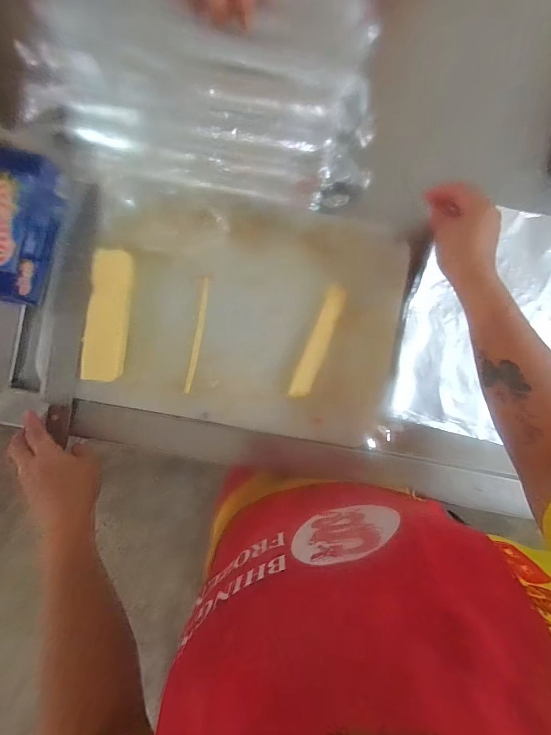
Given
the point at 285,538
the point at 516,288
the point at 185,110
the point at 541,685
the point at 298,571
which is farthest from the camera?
the point at 516,288

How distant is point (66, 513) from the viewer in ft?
1.09

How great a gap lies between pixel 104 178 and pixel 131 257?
0.10 meters

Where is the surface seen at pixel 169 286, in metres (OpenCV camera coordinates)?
(-0.132, -0.101, 0.398)

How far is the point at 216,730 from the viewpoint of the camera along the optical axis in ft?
0.53

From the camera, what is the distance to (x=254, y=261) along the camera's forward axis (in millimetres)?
431

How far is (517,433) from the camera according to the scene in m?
0.31

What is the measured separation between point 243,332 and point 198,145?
234mm

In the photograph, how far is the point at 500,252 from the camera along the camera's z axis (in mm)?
429

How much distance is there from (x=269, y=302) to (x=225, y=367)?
110 mm

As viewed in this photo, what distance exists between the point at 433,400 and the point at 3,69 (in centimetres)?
77.2

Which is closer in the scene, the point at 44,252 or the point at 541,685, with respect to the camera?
the point at 541,685

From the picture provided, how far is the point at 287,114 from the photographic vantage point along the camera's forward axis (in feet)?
1.23

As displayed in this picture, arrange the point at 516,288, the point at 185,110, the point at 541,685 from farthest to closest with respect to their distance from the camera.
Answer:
the point at 516,288
the point at 185,110
the point at 541,685

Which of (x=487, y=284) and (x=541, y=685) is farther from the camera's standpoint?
(x=487, y=284)

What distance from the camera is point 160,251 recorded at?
39.4 centimetres

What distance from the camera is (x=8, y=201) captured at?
372 millimetres

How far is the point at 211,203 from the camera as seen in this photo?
39.8 centimetres

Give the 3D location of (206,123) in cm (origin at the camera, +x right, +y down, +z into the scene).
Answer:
(-8.3, -29.3, 38.1)

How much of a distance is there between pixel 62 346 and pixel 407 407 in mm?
467

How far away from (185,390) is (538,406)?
37.9 cm

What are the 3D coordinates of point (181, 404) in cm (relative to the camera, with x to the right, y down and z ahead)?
(-12.2, 4.8, 41.1)

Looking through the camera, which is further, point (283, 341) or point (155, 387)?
point (283, 341)
